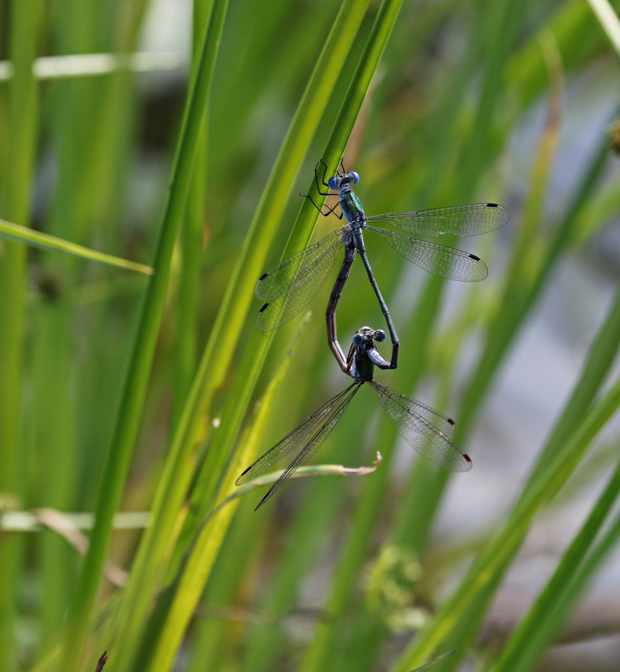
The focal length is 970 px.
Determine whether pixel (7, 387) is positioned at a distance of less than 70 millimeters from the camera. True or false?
False.

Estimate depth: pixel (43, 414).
182 millimeters.

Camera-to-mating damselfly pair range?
141 millimeters.

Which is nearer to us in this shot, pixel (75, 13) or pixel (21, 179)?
Pixel (21, 179).

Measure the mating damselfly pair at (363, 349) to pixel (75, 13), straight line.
93 millimeters.

